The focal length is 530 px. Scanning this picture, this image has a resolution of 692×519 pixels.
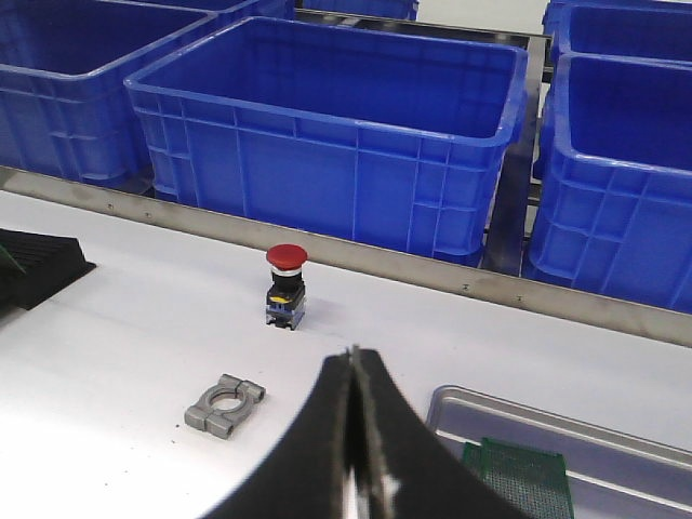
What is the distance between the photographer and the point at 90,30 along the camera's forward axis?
0.936 meters

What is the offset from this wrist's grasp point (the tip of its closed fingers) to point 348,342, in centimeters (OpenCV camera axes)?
(0.3, 5.9, 39.1)

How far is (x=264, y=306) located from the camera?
21.57 inches

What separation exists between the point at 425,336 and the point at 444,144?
188mm

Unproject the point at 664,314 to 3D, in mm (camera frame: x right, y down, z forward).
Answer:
(319, 66, 533)

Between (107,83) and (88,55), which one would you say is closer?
(107,83)

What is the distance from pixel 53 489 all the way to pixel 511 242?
49.4 centimetres

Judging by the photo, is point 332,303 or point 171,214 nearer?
point 332,303

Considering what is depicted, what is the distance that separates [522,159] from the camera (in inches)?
31.12

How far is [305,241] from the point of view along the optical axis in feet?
2.061

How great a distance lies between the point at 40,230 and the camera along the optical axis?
2.150 feet

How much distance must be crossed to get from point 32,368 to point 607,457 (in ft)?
1.527

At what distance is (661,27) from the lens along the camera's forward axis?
93.9 centimetres

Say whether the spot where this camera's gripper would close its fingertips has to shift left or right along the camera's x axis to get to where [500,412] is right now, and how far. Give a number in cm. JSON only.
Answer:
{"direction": "right", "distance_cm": 12.6}

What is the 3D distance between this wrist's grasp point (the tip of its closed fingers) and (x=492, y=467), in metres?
0.320

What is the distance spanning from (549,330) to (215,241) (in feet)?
1.303

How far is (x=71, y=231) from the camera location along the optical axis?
26.00 inches

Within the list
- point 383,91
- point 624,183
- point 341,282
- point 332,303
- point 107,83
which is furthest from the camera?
point 383,91

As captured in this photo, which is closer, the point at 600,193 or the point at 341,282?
the point at 600,193

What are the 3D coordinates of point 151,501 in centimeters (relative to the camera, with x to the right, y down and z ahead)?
(-12.5, 16.7, 35.2)

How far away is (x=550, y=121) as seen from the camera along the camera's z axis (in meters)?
0.569

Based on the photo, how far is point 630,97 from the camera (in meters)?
0.723

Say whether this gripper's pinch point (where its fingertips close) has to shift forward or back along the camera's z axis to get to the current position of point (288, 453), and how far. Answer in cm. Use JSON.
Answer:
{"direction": "back", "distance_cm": 4.0}

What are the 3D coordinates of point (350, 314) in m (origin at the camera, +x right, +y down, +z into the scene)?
(0.008, 0.069, 0.547)

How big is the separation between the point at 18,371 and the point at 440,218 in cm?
41.3

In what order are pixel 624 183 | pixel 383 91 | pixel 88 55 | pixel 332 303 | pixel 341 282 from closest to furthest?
pixel 624 183, pixel 332 303, pixel 341 282, pixel 383 91, pixel 88 55

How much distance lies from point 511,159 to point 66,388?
0.640 m
